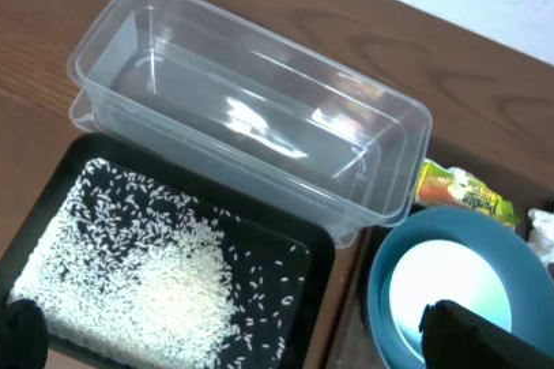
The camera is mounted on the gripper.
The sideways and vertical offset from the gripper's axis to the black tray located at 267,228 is 3 centimetres to the right and 18 centimetres down.
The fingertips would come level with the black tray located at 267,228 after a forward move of 31 centimetres.
